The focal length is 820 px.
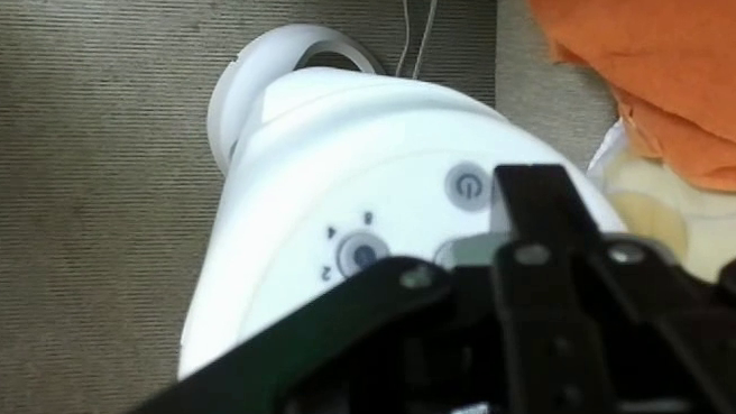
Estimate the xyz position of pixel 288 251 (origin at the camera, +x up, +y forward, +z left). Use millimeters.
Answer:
(-10, 194, 18)

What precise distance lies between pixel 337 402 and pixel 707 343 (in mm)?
45

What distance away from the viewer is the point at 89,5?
3.581 feet

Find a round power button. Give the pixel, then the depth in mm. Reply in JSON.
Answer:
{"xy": [469, 185], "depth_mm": 204}

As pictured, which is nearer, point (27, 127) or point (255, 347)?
point (255, 347)

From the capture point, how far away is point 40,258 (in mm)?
1140

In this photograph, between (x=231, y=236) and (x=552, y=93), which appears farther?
(x=552, y=93)

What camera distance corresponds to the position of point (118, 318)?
1.17m

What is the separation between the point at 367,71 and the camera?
3.563 ft

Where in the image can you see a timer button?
(360, 255)

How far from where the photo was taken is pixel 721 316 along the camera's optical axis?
10.4cm

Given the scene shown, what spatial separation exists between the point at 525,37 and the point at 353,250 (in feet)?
2.29

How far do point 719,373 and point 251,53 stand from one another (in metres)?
1.05

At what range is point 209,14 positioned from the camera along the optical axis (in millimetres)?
1113

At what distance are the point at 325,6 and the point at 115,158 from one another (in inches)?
14.11

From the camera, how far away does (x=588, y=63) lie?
2.019ft

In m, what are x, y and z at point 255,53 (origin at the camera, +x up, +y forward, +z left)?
(0.206, 1.090, 0.151)

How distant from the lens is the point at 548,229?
13.8 cm

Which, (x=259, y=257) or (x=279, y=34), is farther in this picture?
(x=279, y=34)
